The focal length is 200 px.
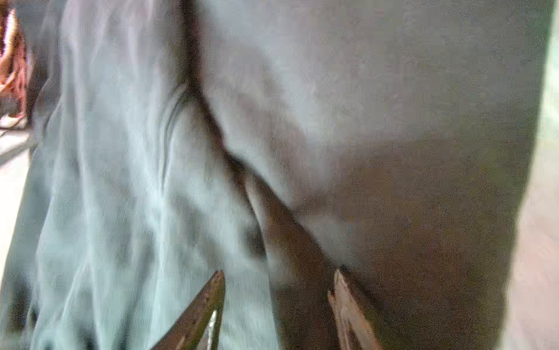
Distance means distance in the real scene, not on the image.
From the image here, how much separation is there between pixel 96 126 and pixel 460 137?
0.777 feet

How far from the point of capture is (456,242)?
8.5 centimetres

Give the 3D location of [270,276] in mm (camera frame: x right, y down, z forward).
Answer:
(-5, 49, 105)

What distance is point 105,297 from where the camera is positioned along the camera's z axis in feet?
0.465

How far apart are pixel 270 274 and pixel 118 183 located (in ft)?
0.428

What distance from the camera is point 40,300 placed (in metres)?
0.168

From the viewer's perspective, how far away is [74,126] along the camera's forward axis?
17.3cm

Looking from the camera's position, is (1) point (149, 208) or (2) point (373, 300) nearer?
(2) point (373, 300)

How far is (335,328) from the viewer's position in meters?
0.100

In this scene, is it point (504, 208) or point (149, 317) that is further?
point (149, 317)

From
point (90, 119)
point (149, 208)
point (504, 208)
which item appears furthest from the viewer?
point (90, 119)

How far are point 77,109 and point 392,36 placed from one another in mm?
241

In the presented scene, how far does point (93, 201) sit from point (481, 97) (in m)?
0.239

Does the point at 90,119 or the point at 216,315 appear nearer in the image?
the point at 216,315

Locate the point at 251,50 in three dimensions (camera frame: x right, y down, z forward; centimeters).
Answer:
(-1.8, -7.3, 12.2)

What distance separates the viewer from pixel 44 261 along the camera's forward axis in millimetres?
170

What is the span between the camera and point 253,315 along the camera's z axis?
10.9 cm

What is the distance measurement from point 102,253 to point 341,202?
0.170 meters

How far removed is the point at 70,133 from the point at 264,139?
0.188m

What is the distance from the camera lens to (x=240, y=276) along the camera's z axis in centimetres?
11.4

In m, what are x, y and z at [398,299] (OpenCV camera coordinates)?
(0.054, 0.053, 0.093)

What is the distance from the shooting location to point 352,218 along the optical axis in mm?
102

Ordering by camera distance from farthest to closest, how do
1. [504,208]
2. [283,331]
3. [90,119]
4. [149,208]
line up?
[90,119] > [149,208] > [283,331] > [504,208]
